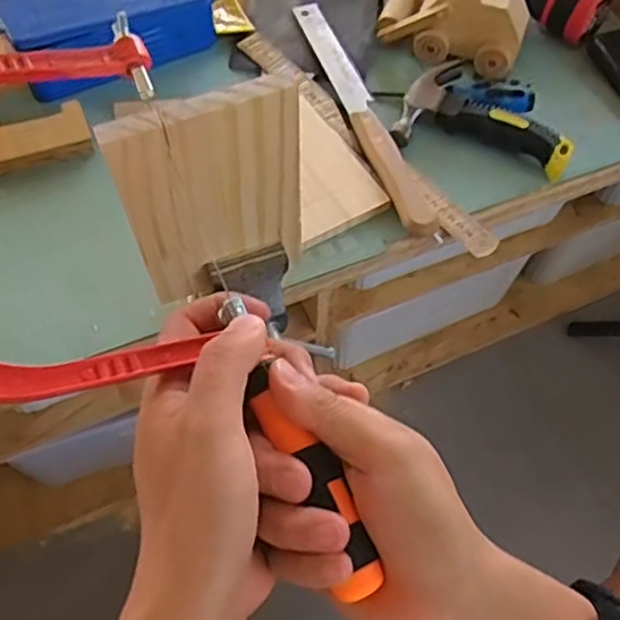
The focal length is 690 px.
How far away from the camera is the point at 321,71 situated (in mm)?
662

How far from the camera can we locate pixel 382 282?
874 millimetres

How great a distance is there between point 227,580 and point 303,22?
1.924ft

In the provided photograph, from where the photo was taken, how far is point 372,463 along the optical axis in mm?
270

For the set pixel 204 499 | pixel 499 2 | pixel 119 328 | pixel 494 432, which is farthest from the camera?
pixel 494 432

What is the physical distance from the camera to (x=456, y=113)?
614mm

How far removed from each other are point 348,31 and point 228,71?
0.411ft

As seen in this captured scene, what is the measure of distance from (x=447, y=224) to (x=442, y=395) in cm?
58.3

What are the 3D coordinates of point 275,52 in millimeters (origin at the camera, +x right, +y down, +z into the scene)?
(-32, -244, 673)

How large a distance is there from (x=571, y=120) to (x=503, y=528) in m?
0.70

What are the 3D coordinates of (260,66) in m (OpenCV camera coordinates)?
(-0.047, -0.232, 0.677)

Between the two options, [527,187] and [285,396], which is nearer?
[285,396]

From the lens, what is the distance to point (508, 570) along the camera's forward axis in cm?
27.6

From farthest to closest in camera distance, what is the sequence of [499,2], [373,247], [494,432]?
[494,432]
[499,2]
[373,247]

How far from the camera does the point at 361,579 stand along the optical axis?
0.28 metres

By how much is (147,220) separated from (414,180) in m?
0.28

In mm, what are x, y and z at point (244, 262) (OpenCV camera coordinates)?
(-41, -29, 439)

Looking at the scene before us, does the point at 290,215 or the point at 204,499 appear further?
the point at 290,215

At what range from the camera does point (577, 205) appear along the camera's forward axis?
93.5 centimetres

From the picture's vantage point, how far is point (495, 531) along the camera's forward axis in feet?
3.63

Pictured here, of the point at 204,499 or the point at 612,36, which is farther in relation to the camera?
the point at 612,36

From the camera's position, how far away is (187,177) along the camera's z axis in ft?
1.19

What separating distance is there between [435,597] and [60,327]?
1.192ft
